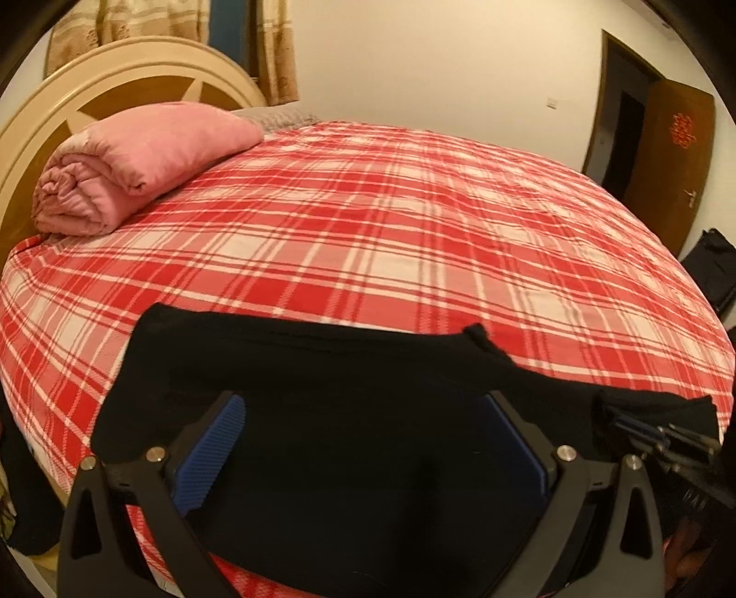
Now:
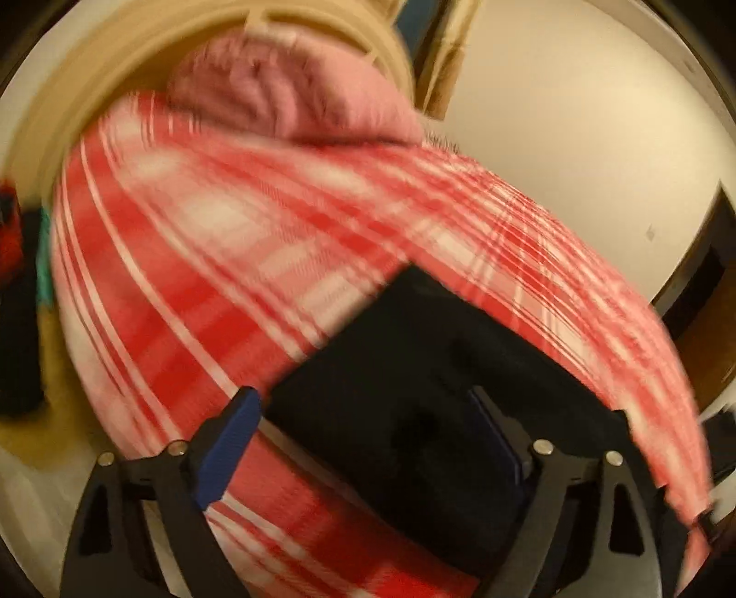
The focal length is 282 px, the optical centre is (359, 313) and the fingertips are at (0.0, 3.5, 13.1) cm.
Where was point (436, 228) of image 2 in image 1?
[226, 235]
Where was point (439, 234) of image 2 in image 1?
[227, 240]
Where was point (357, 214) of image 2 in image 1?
[153, 267]
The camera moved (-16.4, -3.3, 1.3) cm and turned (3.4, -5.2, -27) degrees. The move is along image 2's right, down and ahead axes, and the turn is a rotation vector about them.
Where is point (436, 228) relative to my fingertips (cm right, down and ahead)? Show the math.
Match in image 1: (226, 235)
Lens distortion: too large to triangulate
Depth by eye: about 30.6 cm
Right of the camera: about 8.8 cm
Down from the camera: about -9.8 cm
Offset = (right, down, depth) - fingertips = (8.8, -9.8, 30.6) - (0.0, 3.5, 13.1) = (8.8, -13.3, 17.5) cm
Between the fingers? no
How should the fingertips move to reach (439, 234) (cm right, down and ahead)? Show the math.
Match in image 1: (227, 240)
Lens distortion: too large to triangulate
Depth by eye: about 29.6 cm
Right of the camera: about 8.9 cm
Down from the camera: about -8.8 cm
Offset = (right, down, depth) - fingertips = (8.9, -8.8, 29.6) - (0.0, 3.5, 13.1) = (8.9, -12.3, 16.5) cm
Between the fingers? no
